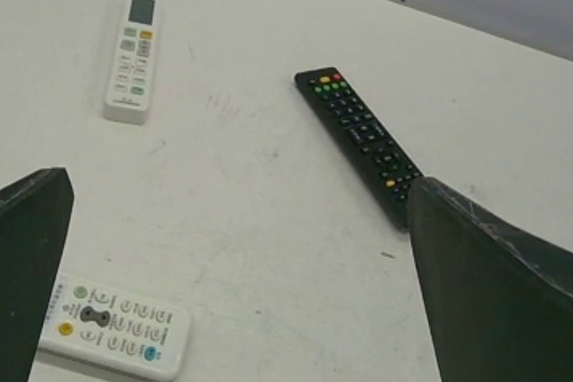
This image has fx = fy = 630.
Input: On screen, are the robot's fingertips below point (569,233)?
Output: No
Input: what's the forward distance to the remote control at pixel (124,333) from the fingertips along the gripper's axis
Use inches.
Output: 2.3 in
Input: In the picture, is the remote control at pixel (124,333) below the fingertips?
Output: Yes
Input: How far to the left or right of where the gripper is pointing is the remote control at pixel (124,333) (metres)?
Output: Left 0.078 m
